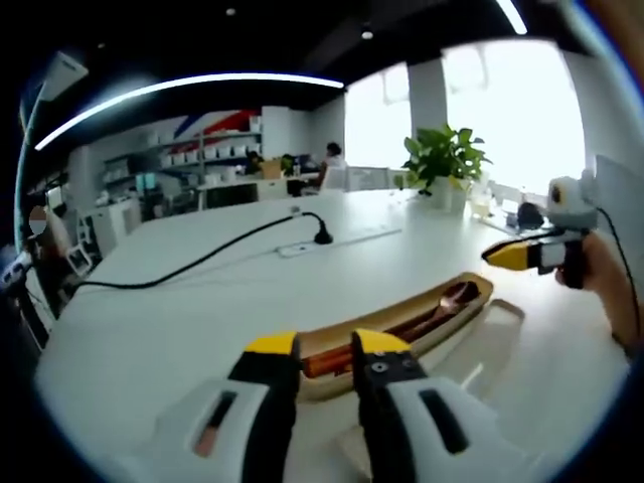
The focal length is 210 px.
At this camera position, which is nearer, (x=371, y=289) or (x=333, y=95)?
(x=371, y=289)

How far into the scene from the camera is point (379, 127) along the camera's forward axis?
308.4 centimetres

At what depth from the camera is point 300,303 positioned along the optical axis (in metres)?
0.22

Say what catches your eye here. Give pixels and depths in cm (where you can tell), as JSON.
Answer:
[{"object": "potted plant", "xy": [442, 167], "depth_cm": 72.6}, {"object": "power strip", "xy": [337, 239], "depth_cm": 41.5}, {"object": "black cable", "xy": [201, 260]}, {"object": "white desk", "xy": [201, 302], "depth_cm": 21.1}, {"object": "case", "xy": [403, 327], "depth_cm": 17.0}, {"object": "clear lid", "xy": [483, 347]}]

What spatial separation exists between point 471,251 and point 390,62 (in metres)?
3.50

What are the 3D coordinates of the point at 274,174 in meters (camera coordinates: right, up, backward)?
(-0.716, 0.842, -2.620)

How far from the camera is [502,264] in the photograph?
15.9 centimetres

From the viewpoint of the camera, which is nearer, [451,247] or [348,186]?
[451,247]

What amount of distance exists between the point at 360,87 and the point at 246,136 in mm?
2686

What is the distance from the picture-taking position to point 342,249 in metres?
0.37

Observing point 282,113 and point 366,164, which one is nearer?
point 366,164

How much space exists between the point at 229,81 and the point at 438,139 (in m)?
4.36

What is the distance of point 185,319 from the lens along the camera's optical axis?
17.9 cm

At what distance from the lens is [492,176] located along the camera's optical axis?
1.72 m

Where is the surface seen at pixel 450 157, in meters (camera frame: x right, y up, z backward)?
(0.483, 0.322, -0.690)

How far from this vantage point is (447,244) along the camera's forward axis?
0.39 metres

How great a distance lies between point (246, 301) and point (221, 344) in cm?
7.1

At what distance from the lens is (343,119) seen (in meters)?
3.82
